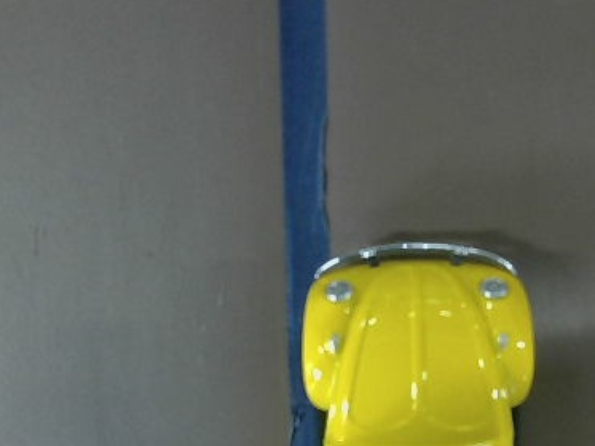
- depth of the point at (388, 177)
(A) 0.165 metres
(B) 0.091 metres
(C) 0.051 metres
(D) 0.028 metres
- A
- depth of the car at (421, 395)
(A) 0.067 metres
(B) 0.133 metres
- B
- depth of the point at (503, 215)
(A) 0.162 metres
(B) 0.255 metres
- A
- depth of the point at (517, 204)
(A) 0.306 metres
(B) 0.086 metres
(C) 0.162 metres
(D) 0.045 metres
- C
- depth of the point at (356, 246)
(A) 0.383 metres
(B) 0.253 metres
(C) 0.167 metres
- C
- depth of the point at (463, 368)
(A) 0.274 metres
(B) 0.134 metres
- B
